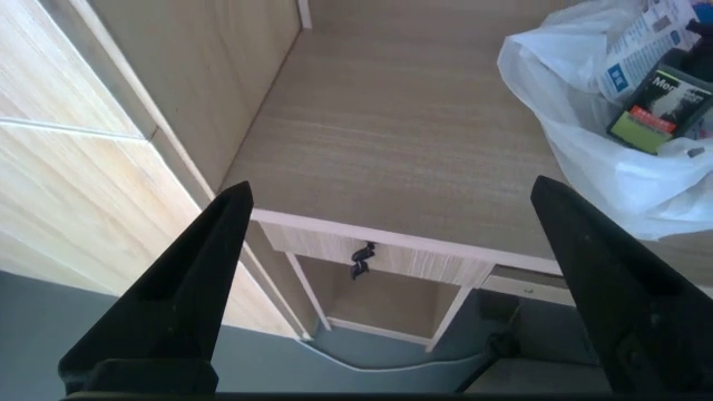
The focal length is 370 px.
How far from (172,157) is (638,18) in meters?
0.506

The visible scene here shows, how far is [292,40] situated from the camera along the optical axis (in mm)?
515

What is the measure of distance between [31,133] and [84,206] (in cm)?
14.0

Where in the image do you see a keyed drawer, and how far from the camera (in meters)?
[361, 258], 0.397 meters

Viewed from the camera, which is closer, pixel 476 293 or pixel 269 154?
pixel 269 154

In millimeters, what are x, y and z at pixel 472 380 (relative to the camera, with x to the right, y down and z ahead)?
(285, 419, 881)

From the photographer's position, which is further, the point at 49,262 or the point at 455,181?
the point at 49,262

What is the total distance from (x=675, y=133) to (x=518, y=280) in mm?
214

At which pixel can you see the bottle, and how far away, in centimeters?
(663,113), 35.6 centimeters

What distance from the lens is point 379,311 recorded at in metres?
0.865

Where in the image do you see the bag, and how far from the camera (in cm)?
(607, 145), 29.6 cm

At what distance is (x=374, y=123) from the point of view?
434mm

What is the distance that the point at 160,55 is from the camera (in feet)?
0.910

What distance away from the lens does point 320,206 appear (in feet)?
1.223

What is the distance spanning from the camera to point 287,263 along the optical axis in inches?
24.49

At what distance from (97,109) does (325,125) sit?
230 millimetres

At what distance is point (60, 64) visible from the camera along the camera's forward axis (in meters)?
0.236

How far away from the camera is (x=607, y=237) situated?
0.309 feet

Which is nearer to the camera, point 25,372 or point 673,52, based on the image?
point 673,52

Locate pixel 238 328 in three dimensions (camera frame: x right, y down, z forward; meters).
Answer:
(-0.315, 0.325, 0.982)
